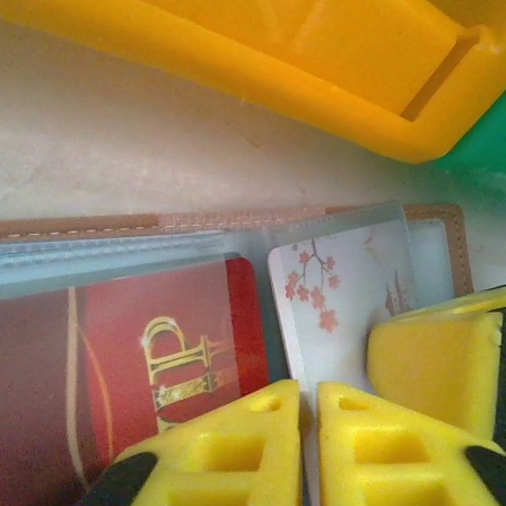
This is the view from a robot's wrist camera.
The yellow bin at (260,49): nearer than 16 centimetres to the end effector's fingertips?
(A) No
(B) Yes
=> (B)
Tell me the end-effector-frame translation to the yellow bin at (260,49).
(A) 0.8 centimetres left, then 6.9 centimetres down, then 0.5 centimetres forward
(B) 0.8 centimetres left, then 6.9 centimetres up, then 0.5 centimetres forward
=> (B)
